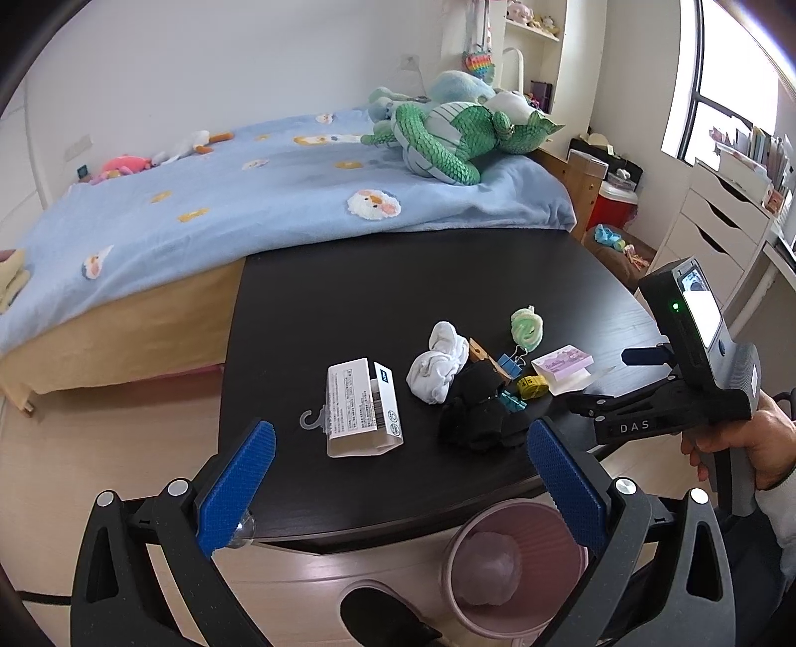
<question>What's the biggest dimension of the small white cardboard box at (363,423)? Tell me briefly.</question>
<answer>Approximately 3.0 in.</answer>
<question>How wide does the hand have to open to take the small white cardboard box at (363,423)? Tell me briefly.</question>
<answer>Somewhere near 2.1 in.</answer>
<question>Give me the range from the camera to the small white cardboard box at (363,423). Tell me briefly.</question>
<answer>Approximately 8.0 in.</answer>
